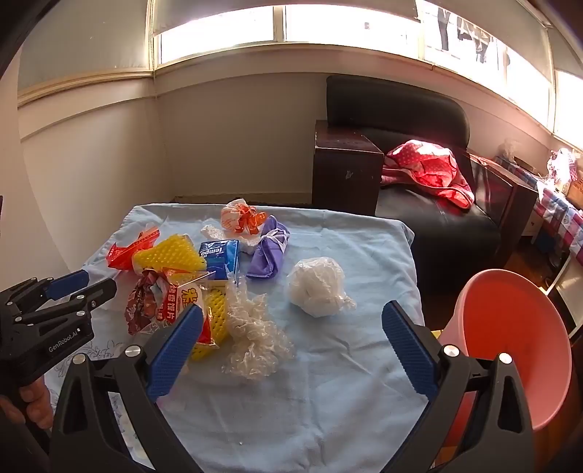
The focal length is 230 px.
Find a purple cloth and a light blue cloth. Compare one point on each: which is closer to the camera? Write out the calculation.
Purple cloth: at (268, 257), depth ≈ 26.9 cm
Light blue cloth: at (339, 408), depth ≈ 14.2 cm
Depths: 14.2 < 26.9
Closer to the camera: light blue cloth
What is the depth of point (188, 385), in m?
0.157
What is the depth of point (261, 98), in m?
1.004
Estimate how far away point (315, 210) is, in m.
0.365
